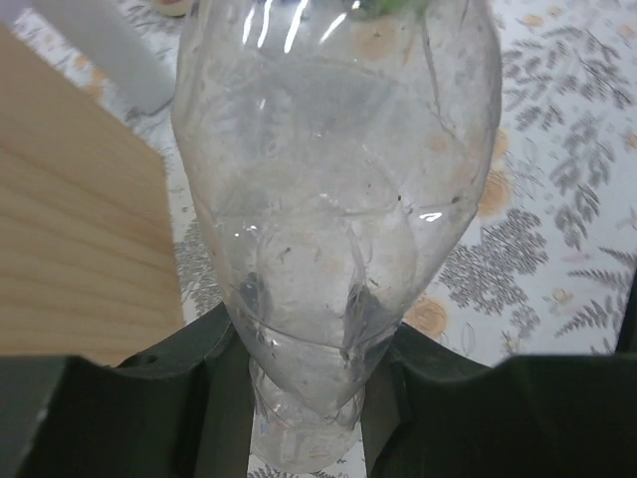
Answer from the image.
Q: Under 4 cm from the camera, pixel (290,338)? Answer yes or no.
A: No
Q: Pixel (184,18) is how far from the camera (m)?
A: 0.422 m.
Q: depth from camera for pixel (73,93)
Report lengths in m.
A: It's about 0.270 m away.
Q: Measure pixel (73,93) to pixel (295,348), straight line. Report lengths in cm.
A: Estimated: 28.2 cm.
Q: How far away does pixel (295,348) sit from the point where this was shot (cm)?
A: It's 7.6 cm away.
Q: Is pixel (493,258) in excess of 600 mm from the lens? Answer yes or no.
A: No
